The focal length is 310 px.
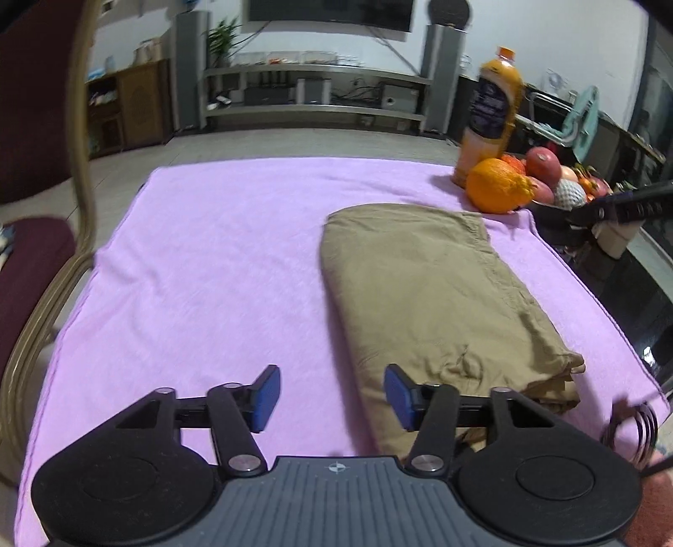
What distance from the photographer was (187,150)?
162.3cm

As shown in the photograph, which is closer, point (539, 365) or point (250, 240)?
point (539, 365)

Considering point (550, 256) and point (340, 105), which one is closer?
point (550, 256)

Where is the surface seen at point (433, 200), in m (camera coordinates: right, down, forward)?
(0.148, -0.150, 0.458)

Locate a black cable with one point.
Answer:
(635, 429)

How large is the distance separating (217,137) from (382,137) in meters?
1.147

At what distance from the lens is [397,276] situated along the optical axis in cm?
26.6

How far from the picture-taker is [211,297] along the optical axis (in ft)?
0.908

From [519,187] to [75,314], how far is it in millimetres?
601

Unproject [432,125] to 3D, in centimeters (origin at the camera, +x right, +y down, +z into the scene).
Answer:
(74.5, -135.6, 213.6)

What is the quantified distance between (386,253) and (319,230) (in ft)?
0.376

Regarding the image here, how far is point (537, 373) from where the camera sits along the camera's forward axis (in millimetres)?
184

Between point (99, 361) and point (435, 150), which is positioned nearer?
point (99, 361)

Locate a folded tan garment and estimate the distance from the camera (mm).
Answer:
(429, 290), 253 mm

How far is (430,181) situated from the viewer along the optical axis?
1.744 feet

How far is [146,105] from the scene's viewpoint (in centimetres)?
149.2

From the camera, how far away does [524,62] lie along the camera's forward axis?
177.1 centimetres

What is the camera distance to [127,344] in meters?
0.225

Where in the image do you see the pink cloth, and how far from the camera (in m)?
(219,261), 0.314 m

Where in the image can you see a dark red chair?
(30,261)

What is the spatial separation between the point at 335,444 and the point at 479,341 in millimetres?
129
